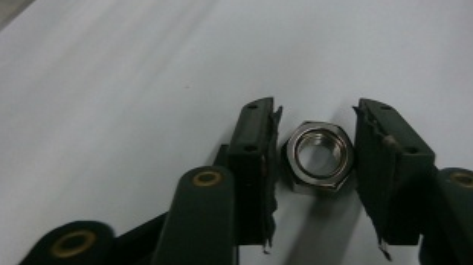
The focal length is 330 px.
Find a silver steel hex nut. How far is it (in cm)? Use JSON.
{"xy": [322, 136], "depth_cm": 9.5}
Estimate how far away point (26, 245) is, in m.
0.097
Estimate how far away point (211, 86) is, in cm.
12.0
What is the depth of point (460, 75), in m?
0.126
